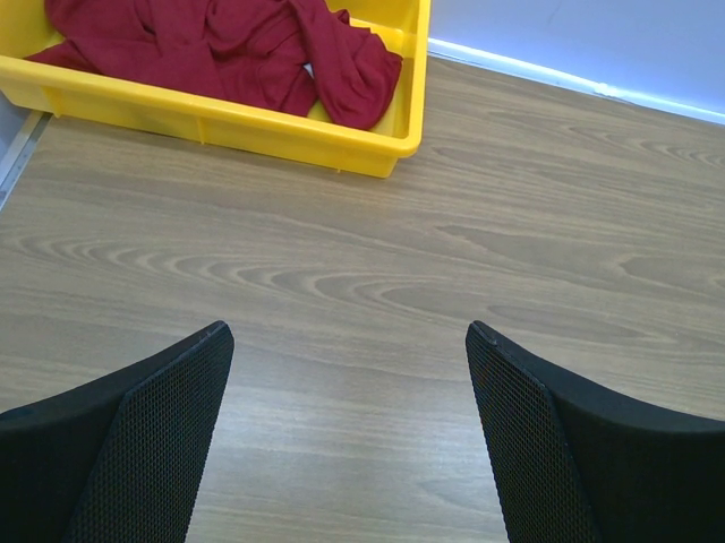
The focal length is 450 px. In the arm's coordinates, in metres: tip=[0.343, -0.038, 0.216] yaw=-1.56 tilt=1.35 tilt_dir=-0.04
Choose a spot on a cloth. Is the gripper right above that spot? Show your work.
Cloth: pixel (242, 51)
Going straight down, the gripper lands at: (307, 423)
Offset right in the image ≈ -0.084 m
Offset up in the image ≈ 0.346 m
Image right, in the arm's axes = (cos(yaw), sin(yaw)) = (cos(-1.56), sin(-1.56)) = (0.011, -1.000)
Image up, in the arm's axes = (-sin(yaw), cos(yaw)) = (1.000, 0.011)
Move = offset right × image right + offset up × image up = -0.084 × (0.011, -1.000) + 0.346 × (1.000, 0.011) = (0.345, 0.088) m
Target = tip + move = (0.343, -0.038) + (0.345, 0.088) = (0.688, 0.050) m
Distance to move = √(0.345² + 0.088²) = 0.356 m
Lined up (within 0.02 m)? 0.356 ≥ 0.02, so no
